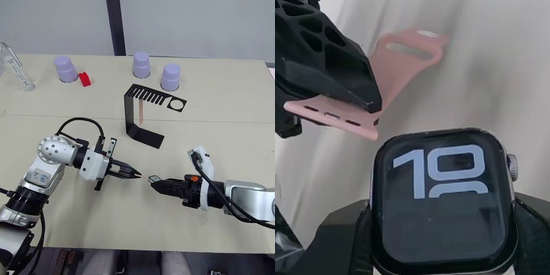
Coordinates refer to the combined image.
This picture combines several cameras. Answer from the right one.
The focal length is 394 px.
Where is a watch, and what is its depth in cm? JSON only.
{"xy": [445, 205], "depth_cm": 9.0}
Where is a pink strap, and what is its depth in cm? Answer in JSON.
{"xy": [391, 76], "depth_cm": 14.2}
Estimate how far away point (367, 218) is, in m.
0.091
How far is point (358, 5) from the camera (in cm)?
33.6
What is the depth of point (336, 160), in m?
0.314
